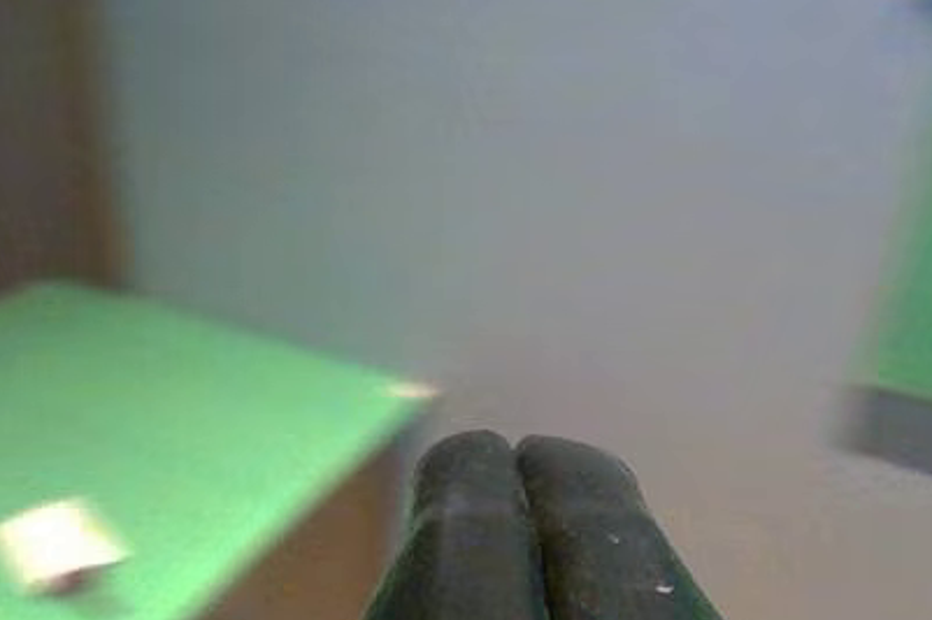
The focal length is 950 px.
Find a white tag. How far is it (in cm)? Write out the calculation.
Pixel: (52, 546)
Opposite edges: (8, 568), (100, 522)
Size in the image = sqrt((100 - 8)**2 + (568 - 522)**2) = 103 px
Real size ~ 6.1 cm
Depth = focal length * real size / size in the image = 950 * 6.1 / 103 = 56.3 cm
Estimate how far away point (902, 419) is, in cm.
63.5
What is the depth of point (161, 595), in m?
0.57
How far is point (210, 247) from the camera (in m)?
0.85
